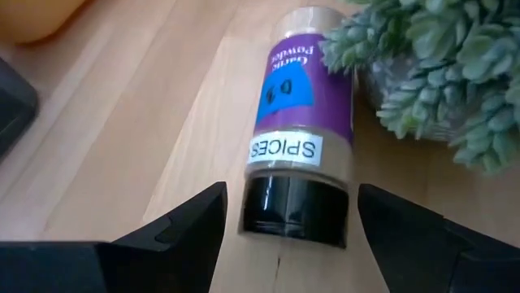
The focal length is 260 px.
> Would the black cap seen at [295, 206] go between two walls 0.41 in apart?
No
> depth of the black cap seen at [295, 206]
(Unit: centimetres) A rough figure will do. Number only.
9
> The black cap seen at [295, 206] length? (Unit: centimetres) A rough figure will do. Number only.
4
